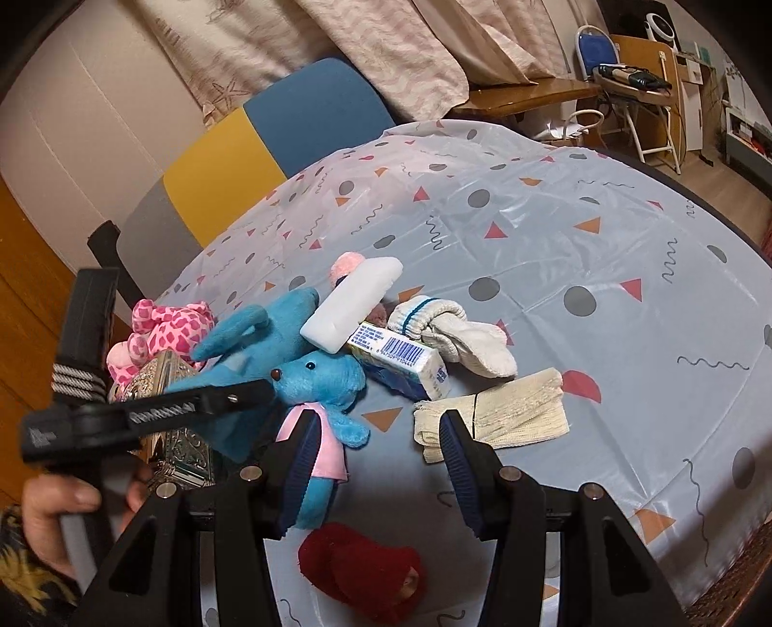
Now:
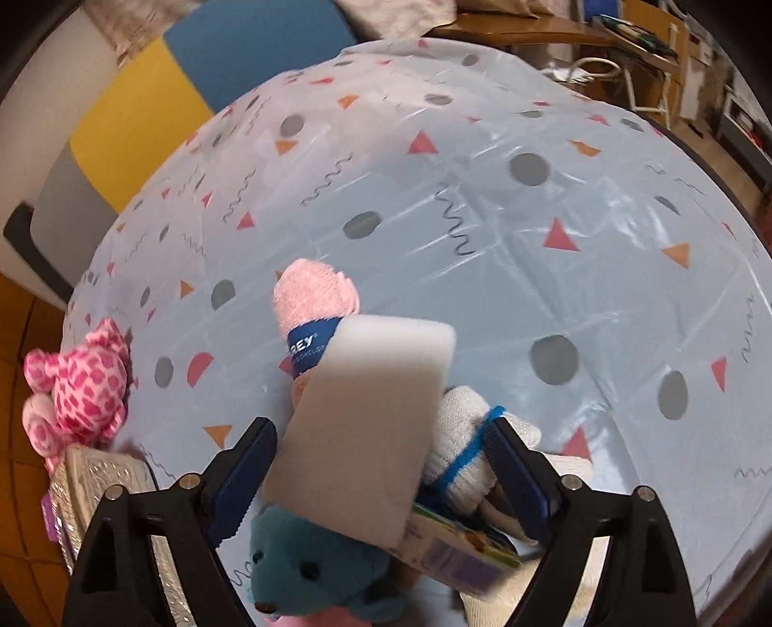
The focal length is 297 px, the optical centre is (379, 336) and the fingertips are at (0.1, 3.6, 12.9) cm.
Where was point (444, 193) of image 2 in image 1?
[431, 220]
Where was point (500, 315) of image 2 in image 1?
[453, 272]
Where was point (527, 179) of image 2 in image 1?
[477, 204]
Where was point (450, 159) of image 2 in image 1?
[436, 201]
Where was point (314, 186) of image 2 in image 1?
[359, 224]
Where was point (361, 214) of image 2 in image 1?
[385, 237]
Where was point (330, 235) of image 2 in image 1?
[366, 248]
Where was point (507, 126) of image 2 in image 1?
[475, 176]
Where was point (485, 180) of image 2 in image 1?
[453, 209]
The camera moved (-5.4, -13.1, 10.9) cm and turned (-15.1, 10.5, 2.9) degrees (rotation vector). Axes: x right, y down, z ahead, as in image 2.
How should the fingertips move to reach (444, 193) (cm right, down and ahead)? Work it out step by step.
Same point in image 1: (431, 220)
Lens distortion: noticeable, but triangulation still works here
Without the rotation = (431, 220) rotated by (15.1, -10.5, -2.9) degrees = (371, 118)
Parallax in y = 118 - 193 = -75 px
Pixels from centre = 118 - 336 = -218 px
Depth = (focal length · move down - pixels from centre · move ahead) / parallax = (297 · (-13.1) - (-218) · 10.9) / (-75) = (-3890.7 - (-2376.2)) / (-75) = -1514.5 / (-75) = 20.2 cm
Right of the camera ≈ 4.9 cm
Down from the camera ≈ -10.9 cm
Offset = (right, down, depth) - fingertips = (4.9, -10.9, 20.2) - (0.1, 3.6, 12.9) = (4.8, -14.5, 7.3) cm
Would closing now pinch that exact spot? no
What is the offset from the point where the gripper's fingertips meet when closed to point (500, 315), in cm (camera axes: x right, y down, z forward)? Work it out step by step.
Same point in image 1: (453, 272)
Lens distortion: small
Without the rotation = (453, 272) rotated by (15.1, -10.5, -2.9) degrees = (396, 183)
Parallax in y = 183 - 315 = -132 px
Pixels from centre = 183 - 336 = -153 px
Depth = (focal length · move down - pixels from centre · move ahead) / parallax = (297 · (-13.1) - (-153) · 10.9) / (-132) = (-3890.7 - (-1667.7)) / (-132) = -2223 / (-132) = 16.8 cm
Right of the camera ≈ 7.3 cm
Down from the camera ≈ -1.3 cm
Offset = (right, down, depth) - fingertips = (7.3, -1.3, 16.8) - (0.1, 3.6, 12.9) = (7.2, -4.9, 3.9) cm
Would closing now pinch that exact spot? no
